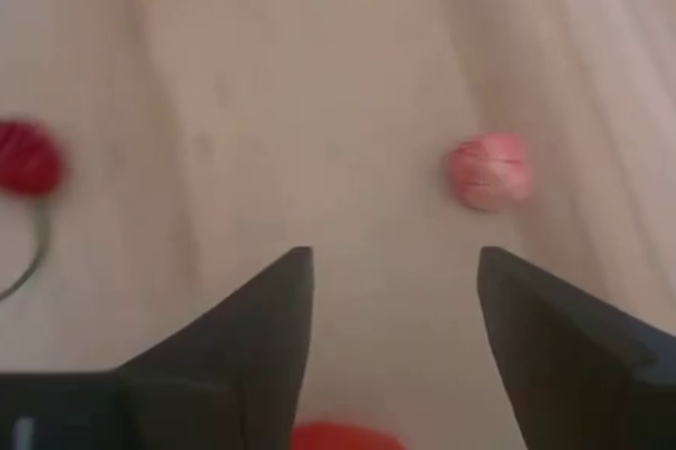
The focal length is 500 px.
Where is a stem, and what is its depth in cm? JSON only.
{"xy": [42, 210], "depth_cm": 15.6}
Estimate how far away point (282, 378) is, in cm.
7.7
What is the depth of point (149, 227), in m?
0.160
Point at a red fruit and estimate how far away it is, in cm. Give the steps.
Location: (11, 152)
Edge pixels: (1, 190), (30, 121)
Size in pixels = √((30 − 1)² + (190 − 121)²) = 75 px
True size ≈ 2.3 cm
Depth = focal length × true size / size in pixels = 500 × 2.3 / 75 = 15.3 cm
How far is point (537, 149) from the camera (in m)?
0.189
